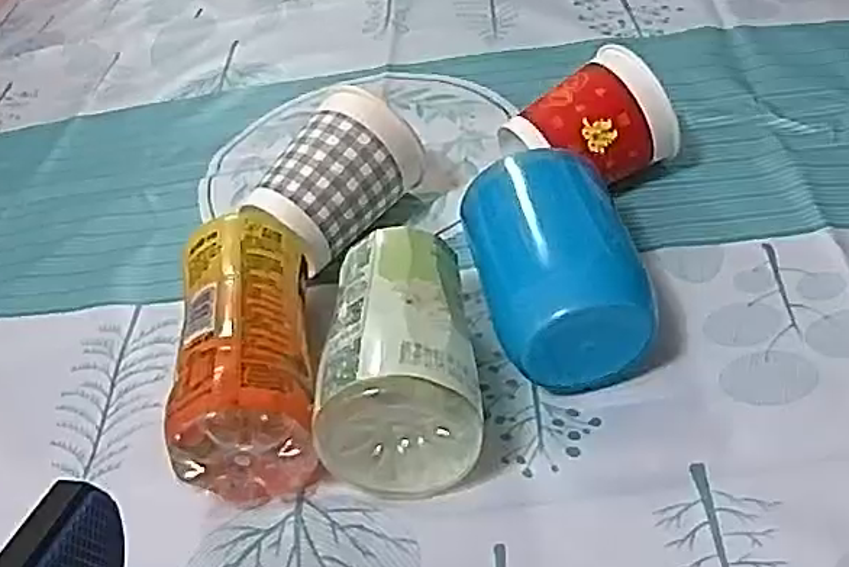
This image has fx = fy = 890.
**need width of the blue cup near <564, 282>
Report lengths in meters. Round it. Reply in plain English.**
From the image, the width of the blue cup near <564, 282> is estimated at 0.09 meters.

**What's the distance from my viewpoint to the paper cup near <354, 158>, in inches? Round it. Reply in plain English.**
The paper cup near <354, 158> has a depth from the camera of 22 inches.

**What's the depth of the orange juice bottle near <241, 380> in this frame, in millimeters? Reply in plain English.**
The orange juice bottle near <241, 380> is at a depth of 419 millimeters.

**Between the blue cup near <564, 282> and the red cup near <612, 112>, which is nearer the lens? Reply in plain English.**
Looking at the red cup near <612, 112> and the blue cup near <564, 282>, the camera sits closer to the blue cup.

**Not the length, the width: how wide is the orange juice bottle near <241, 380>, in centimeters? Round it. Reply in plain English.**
Side to side, the width of the orange juice bottle near <241, 380> is about 7 centimeters.

